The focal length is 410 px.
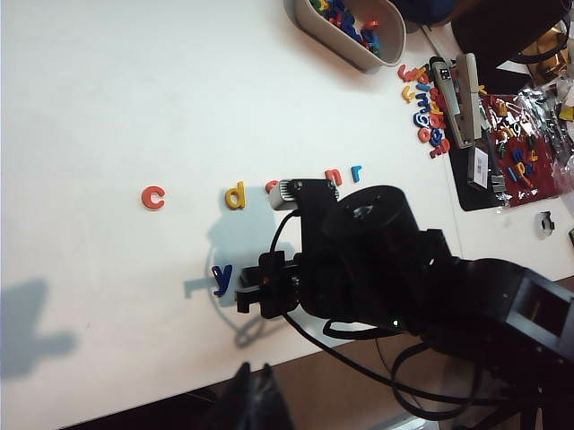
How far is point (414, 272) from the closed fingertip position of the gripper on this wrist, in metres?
0.192

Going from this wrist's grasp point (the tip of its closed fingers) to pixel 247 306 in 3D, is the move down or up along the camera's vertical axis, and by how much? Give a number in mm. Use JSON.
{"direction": "down", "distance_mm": 40}

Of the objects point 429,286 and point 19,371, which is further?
point 19,371

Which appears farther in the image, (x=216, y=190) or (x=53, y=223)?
(x=216, y=190)

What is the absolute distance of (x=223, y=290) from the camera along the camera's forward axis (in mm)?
449

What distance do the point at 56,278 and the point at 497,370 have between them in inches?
14.27

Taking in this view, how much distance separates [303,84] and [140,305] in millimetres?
358

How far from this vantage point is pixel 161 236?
42.8cm

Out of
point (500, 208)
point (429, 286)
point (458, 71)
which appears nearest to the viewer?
point (429, 286)

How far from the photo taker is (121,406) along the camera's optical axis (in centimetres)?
38.2

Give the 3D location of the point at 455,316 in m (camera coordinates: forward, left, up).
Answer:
(0.253, -0.099, -0.062)

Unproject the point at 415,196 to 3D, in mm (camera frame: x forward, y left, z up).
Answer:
(653, -194, 31)

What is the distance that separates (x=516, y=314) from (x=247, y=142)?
0.358m

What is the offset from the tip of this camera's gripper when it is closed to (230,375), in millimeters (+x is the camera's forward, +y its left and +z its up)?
(346, 61, -135)

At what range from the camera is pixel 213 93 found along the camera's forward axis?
0.491 meters

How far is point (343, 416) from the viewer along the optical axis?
1425 mm

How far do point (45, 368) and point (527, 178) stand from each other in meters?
0.862

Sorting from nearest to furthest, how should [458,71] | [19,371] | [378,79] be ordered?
[19,371] < [378,79] < [458,71]

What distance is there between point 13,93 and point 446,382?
1837 mm

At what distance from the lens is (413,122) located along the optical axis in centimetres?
68.2

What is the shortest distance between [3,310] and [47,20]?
282 millimetres

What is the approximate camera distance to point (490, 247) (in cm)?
73.6

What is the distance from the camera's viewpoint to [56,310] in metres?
0.367

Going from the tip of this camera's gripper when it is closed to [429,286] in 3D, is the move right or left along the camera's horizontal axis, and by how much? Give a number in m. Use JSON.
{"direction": "right", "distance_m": 0.099}

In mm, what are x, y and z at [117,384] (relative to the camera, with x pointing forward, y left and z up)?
(382, 166, -158)

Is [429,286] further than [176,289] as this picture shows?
No

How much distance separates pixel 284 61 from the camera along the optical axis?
21.96 inches
